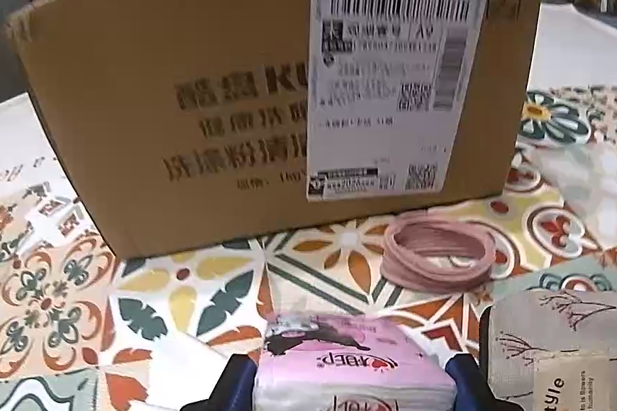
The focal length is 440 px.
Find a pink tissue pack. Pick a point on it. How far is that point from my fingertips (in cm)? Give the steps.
Where the fingertips would meet: pixel (349, 366), depth ≈ 13.1 cm
Pink tissue pack: pixel (345, 390), depth ≈ 10.2 cm
Ahead = object depth − fingertip depth = 10.2 − 13.1 = -2.9 cm
Right of the fingertips ≈ -0.1 cm
Down from the fingertips ≈ -0.2 cm
Total distance = √(ahead² + right² + down²) = √((-2.9)² + (-0.1)² + (-0.2)²) = 2.9 cm
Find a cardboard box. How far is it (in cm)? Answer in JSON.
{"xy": [148, 50], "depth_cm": 14.2}
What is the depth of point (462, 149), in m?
0.212
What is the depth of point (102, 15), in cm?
12.6
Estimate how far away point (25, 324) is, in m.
0.195
